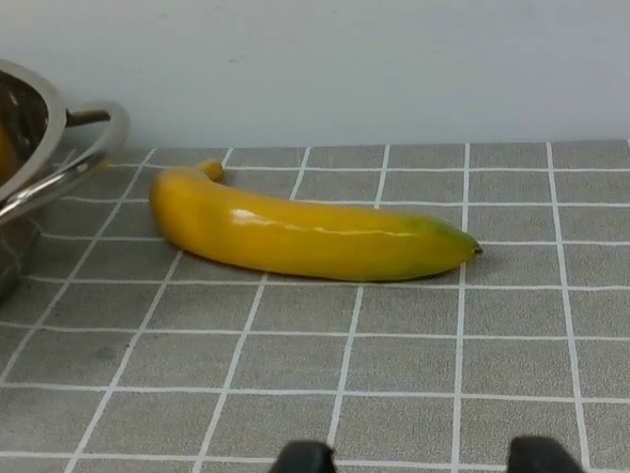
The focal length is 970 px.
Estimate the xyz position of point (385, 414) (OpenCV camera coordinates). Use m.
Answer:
(0.027, 0.069, 0.375)

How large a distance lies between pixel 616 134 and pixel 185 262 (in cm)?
27.7

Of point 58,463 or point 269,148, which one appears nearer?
point 58,463

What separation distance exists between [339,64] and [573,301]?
22.5 centimetres

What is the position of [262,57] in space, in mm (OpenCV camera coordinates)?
(-31, -107, 586)

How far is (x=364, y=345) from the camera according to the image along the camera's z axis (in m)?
0.417

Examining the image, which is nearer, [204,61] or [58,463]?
[58,463]

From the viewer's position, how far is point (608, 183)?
0.532 meters

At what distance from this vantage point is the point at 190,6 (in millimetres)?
575

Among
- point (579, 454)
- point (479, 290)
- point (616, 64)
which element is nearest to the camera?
point (579, 454)

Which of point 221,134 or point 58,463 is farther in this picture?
point 221,134

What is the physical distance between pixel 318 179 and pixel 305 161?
0.027m

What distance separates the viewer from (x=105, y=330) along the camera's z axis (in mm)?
446

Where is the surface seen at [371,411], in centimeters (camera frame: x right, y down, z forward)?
(2.2, 6.9, 37.7)

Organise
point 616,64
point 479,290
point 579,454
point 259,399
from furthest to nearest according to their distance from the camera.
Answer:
point 616,64, point 479,290, point 259,399, point 579,454

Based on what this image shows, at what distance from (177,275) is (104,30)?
18.6 centimetres

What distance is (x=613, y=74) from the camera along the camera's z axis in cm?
56.5

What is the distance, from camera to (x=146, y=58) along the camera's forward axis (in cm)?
59.7

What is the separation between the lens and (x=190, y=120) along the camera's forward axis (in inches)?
24.24

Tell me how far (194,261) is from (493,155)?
19.6cm

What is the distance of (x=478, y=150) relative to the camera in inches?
23.07

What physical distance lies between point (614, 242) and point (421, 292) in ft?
0.348

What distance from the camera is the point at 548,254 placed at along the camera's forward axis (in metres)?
0.471
